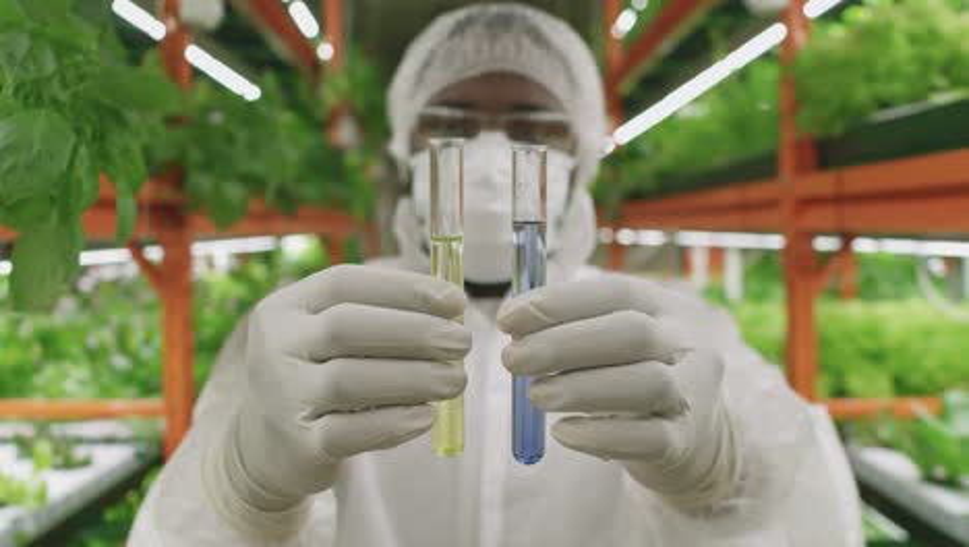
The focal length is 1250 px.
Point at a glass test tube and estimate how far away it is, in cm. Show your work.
Pixel: (448, 264)
Opposite edges: (444, 139), (448, 454)
Apparent size = √((448 − 444)² + (454 − 139)²) = 315 px
Real size ≈ 16.0 cm
Depth = focal length × real size / apparent size = 1250 × 16.0 / 315 = 63.5 cm
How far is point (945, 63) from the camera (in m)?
1.193
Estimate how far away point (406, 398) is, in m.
0.682
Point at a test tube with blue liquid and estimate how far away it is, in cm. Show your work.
Pixel: (524, 282)
Opposite edges: (524, 461), (529, 146)
Apparent size = √((529 − 524)² + (461 − 146)²) = 315 px
Real size ≈ 16.2 cm
Depth = focal length × real size / apparent size = 1250 × 16.2 / 315 = 64.3 cm
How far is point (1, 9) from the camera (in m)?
0.626
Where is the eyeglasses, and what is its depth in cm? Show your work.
Pixel: (504, 123)
Opposite edges: (417, 123), (574, 135)
Apparent size = √((574 − 417)² + (135 − 123)²) = 157 px
Real size ≈ 12.8 cm
Depth = focal length × real size / apparent size = 1250 × 12.8 / 157 = 101.9 cm
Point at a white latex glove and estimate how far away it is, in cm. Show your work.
Pixel: (332, 388)
Opposite edges: (218, 510), (433, 278)
Apparent size = √((433 − 218)² + (510 − 278)²) = 316 px
Real size ≈ 17.5 cm
Depth = focal length × real size / apparent size = 1250 × 17.5 / 316 = 69.2 cm
